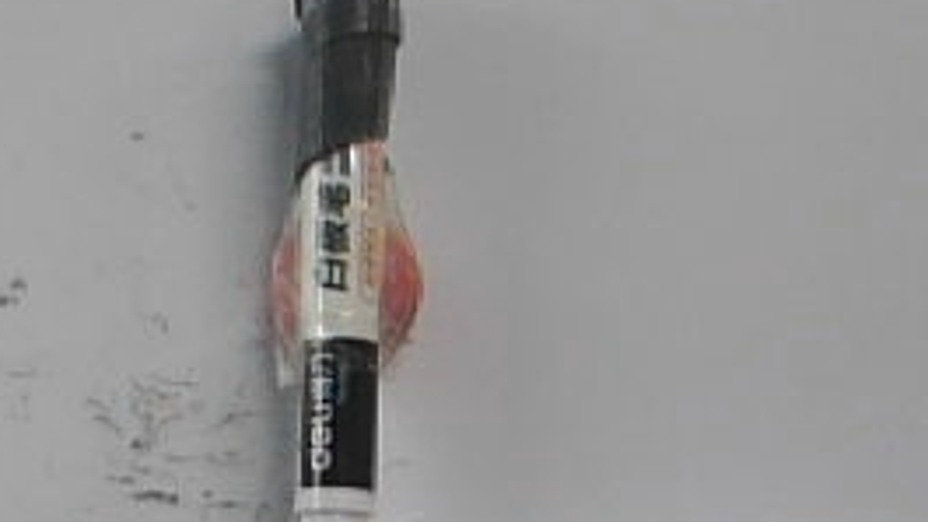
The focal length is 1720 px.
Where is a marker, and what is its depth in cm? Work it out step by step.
Pixel: (348, 282)
Edges: (278, 269), (418, 269)
Size in the image = 418 - 278 = 140 px
Real size ≈ 2.8 cm
Distance from the camera = focal length * real size / size in the image = 1720 * 2.8 / 140 = 34.4 cm
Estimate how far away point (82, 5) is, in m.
0.36
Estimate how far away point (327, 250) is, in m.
0.33
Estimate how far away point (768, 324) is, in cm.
34.6
